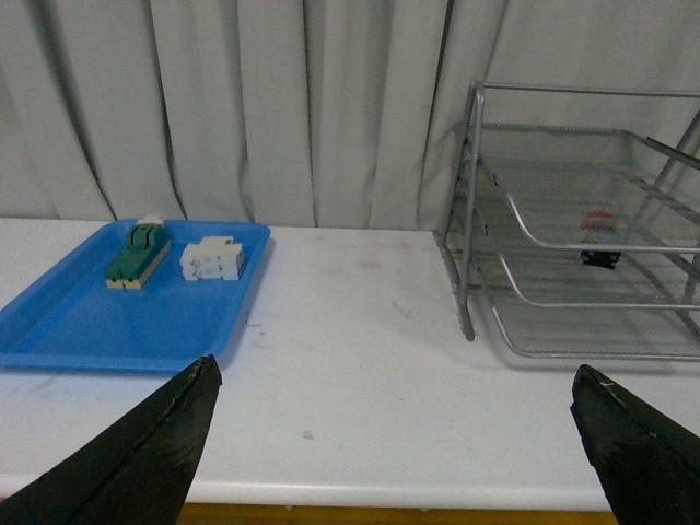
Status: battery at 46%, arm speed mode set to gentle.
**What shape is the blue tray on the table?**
Rectangular, with raised edges

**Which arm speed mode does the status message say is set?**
The arm speed mode is set to gentle.

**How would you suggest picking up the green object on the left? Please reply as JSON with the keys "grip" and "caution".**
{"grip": "close the fingers gently on its two long sides", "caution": "lift straight up so it clears its neighbour and the rim"}

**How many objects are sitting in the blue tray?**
Two

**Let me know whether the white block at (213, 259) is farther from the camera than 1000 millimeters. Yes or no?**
No

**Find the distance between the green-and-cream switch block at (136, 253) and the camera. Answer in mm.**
615 millimeters

